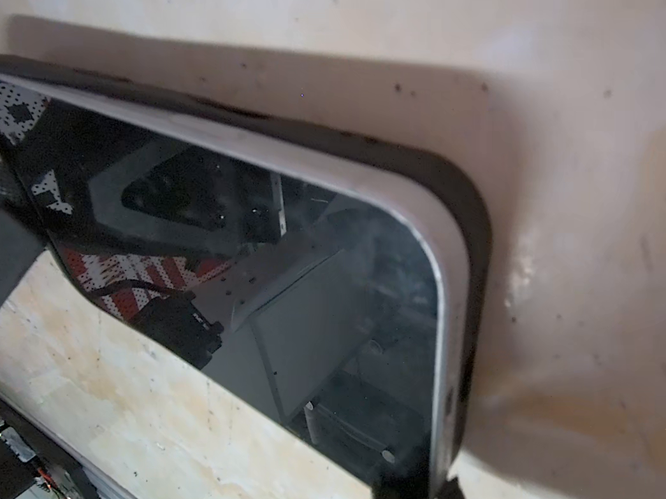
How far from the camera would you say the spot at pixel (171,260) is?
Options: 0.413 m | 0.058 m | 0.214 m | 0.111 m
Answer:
0.111 m
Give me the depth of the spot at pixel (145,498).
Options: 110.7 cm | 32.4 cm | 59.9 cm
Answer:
32.4 cm
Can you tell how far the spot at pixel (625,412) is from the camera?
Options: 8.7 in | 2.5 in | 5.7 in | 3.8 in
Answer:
2.5 in
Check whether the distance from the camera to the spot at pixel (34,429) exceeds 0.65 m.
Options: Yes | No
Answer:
No
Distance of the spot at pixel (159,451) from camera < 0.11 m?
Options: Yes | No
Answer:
No
